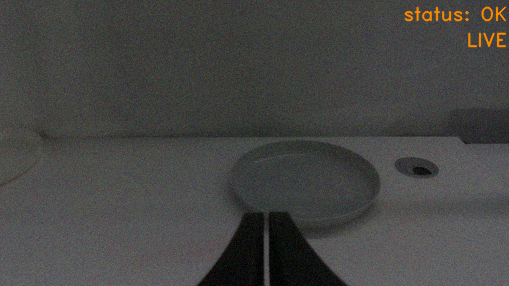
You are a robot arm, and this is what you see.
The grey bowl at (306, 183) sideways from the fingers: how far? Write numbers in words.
Right six centimetres
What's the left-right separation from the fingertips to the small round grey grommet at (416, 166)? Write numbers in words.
Right twenty-two centimetres
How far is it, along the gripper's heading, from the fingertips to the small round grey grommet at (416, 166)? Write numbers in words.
Thirty-six centimetres
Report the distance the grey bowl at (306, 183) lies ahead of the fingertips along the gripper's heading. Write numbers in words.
Thirty-one centimetres
